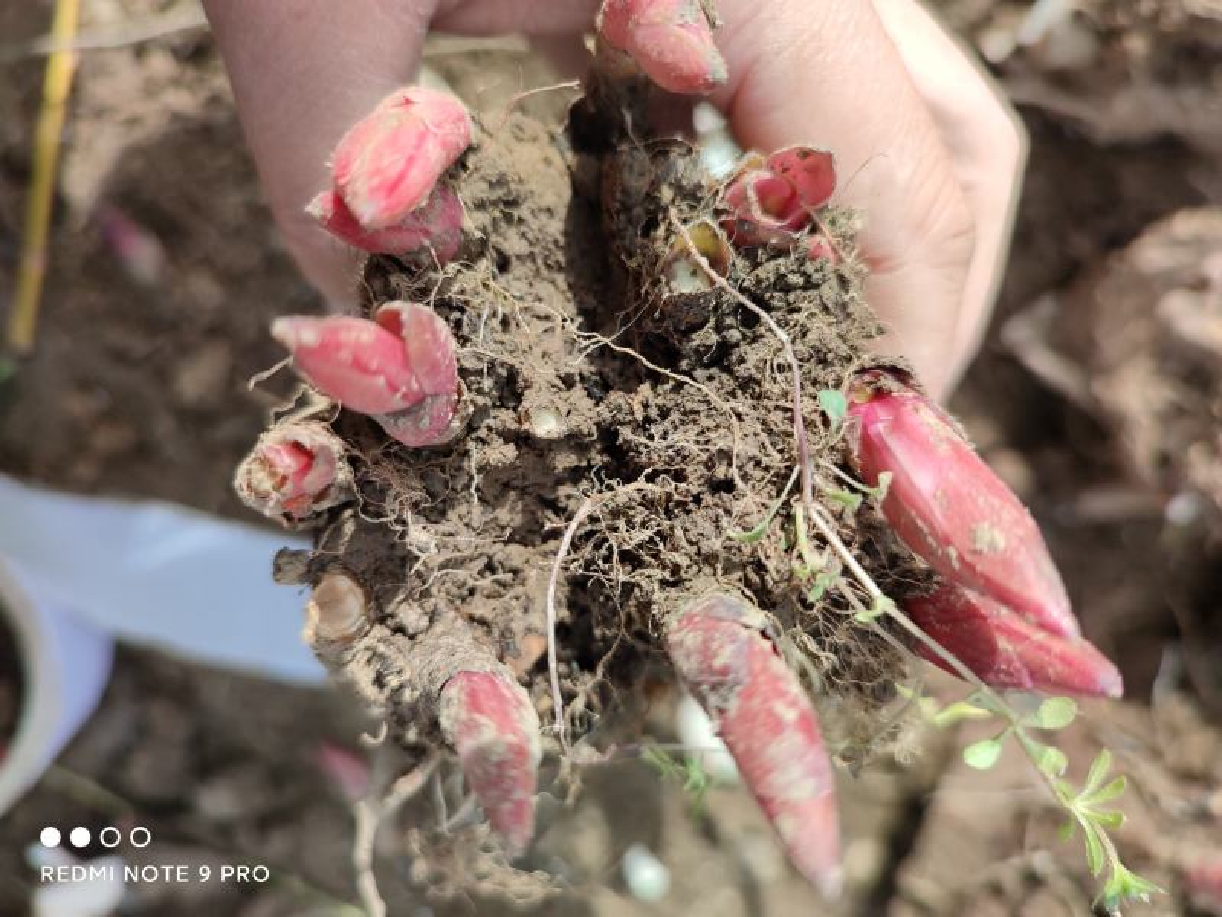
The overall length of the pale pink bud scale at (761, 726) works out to 3.7 cm.
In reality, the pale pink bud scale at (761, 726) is 1.1 cm wide.
